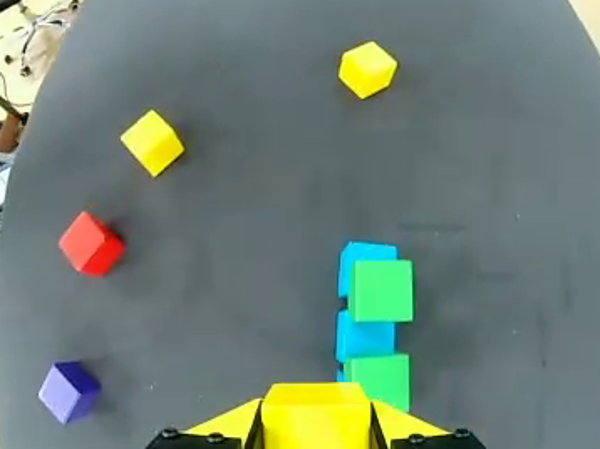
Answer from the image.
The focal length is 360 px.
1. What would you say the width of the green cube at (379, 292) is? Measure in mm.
It measures about 31 mm.
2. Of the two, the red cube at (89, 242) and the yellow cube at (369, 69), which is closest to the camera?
The red cube, it seems.
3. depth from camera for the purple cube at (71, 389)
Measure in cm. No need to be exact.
17 cm.
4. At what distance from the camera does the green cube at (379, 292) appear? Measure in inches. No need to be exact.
I'd estimate 7 in.
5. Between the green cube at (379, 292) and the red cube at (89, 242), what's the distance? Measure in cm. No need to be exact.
Estimated: 18 cm.
